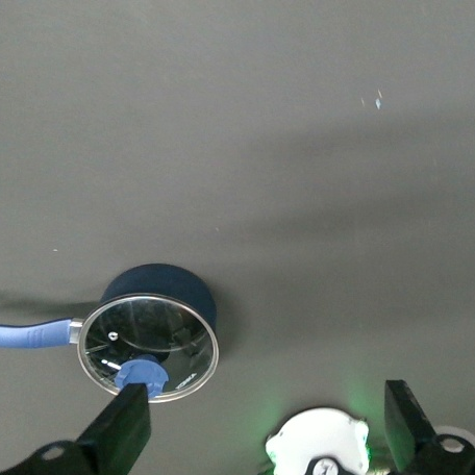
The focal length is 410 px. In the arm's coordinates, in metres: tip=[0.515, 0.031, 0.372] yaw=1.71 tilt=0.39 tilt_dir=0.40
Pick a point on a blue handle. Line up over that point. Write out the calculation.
Blue handle: pixel (51, 333)
Spot straight below the gripper: (252, 170)
Error right in the image ≈ -0.262 m
Error up in the image ≈ -0.175 m
Image right, in the arm's axes = (cos(yaw), sin(yaw)) = (cos(1.71), sin(1.71)) = (-0.139, 0.990)
Image up, in the arm's axes = (-sin(yaw), cos(yaw)) = (-0.990, -0.139)
Move = error right × image right + error up × image up = -0.262 × (-0.139, 0.990) + (-0.175) × (-0.990, -0.139) = (0.210, -0.235) m
New position = tip + move = (0.515, 0.031) + (0.210, -0.235) = (0.725, -0.204) m
Length of the move = √(0.210² + (-0.235)²) = 0.315 m
Lined up to begin with (within 0.02 m)? 0.315 ≥ 0.02, so no
